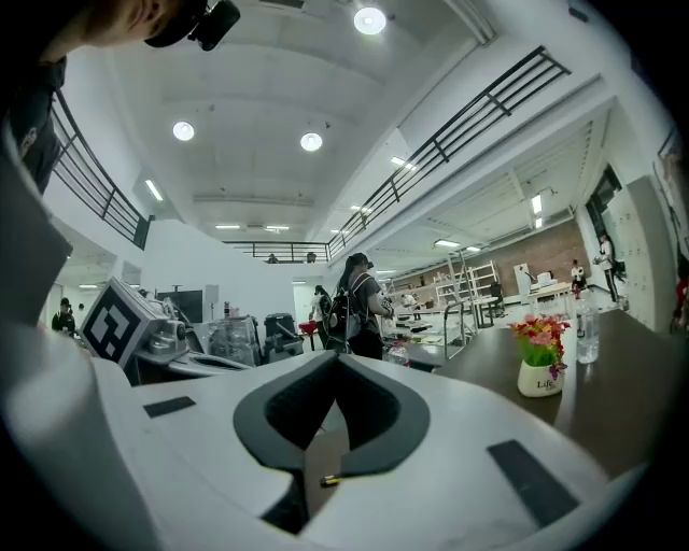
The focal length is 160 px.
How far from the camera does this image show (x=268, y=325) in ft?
9.24

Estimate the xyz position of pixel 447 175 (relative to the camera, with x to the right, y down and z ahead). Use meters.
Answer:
(1.546, -1.419, 1.902)

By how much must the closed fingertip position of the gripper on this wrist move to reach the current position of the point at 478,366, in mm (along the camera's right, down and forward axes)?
(483, 269, 308)

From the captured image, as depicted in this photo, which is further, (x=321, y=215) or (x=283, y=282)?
(x=321, y=215)

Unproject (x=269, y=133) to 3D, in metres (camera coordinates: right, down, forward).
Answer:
(-2.037, -3.997, 3.569)

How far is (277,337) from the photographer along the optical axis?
2171 mm

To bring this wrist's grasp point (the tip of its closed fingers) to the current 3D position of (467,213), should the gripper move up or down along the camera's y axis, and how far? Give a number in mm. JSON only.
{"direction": "up", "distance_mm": 1350}

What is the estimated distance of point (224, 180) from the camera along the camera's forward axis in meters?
4.65

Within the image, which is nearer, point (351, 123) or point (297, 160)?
point (351, 123)

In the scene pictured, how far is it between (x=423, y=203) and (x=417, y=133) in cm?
164.6

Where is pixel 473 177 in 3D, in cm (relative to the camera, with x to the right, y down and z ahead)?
(177.8, -129.9, 163.1)

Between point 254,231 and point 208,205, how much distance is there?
263.9 centimetres

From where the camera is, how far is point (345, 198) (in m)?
6.06

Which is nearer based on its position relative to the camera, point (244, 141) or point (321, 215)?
point (244, 141)

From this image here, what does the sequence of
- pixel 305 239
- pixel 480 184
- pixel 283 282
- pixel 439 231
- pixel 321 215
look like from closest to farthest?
1. pixel 480 184
2. pixel 439 231
3. pixel 283 282
4. pixel 321 215
5. pixel 305 239

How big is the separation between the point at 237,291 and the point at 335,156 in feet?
16.07

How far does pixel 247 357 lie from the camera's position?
75.33 inches

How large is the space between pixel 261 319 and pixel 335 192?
14.763 feet

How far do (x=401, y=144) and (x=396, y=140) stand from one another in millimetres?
225

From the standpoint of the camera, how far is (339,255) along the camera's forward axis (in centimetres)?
494.5

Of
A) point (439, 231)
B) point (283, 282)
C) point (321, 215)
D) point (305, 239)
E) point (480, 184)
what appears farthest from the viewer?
point (305, 239)

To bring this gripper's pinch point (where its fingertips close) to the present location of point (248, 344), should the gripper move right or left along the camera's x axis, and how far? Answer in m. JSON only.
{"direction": "left", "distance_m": 1.288}

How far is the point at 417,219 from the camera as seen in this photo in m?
2.63

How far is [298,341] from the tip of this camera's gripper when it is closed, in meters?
2.50

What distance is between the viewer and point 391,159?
4.49 meters

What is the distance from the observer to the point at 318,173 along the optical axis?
5198mm

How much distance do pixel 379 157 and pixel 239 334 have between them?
226.92 inches
